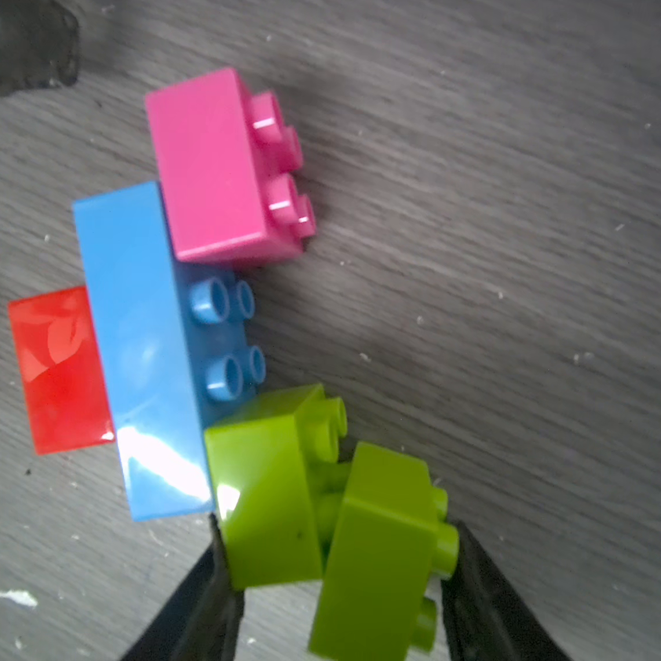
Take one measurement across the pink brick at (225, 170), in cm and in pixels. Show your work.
Real size ≈ 3.0 cm
Opposite edges: (160, 183), (302, 155)
Size in pixels = √((302 − 160)² + (183 − 155)²) = 145 px
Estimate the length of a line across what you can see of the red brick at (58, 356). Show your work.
Real size ≈ 3.8 cm
Opposite edges: (46, 294), (76, 449)
Size in pixels = √((76 − 46)² + (449 − 294)²) = 158 px
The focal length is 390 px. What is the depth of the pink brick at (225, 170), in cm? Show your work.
Depth = focal length × real size ÷ size in pixels = 390 × 3.0 ÷ 145 = 8.1 cm
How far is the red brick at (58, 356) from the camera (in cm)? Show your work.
Depth = focal length × real size ÷ size in pixels = 390 × 3.8 ÷ 158 = 9.4 cm
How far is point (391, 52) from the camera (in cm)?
9.9
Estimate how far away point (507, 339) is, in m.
0.10
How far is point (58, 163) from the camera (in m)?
0.11
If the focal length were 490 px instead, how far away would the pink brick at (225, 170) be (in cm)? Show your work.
Depth = focal length × real size ÷ size in pixels = 490 × 3.0 ÷ 145 = 10.1 cm
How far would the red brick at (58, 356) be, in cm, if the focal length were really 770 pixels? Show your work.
Depth = focal length × real size ÷ size in pixels = 770 × 3.8 ÷ 158 = 18.5 cm
